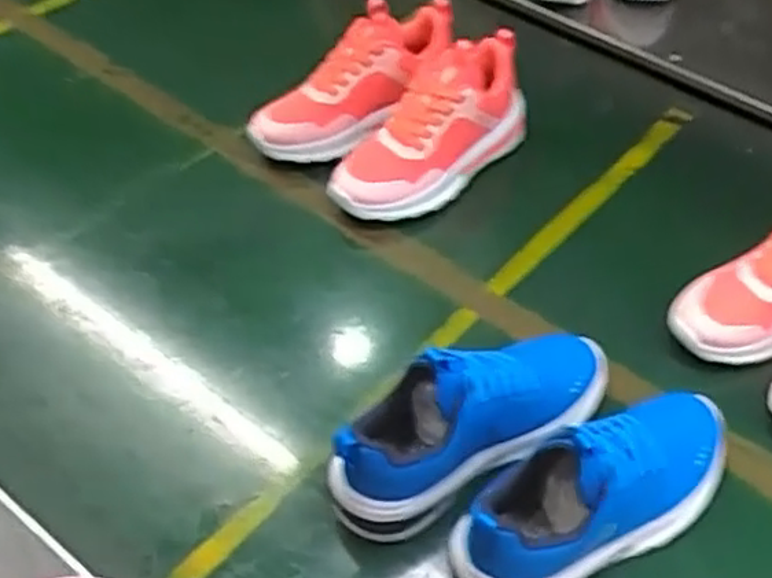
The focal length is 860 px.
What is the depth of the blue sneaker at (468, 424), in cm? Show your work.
Edges: (336, 514), (595, 341)
Physical size across the line of sight ≈ 22.4 cm
Size in pixels = √((595 - 336)² + (514 - 341)²) = 311 px
Distance from the camera = focal length · physical size / size in pixels = 860 · 22.4 / 311 = 61.9 cm
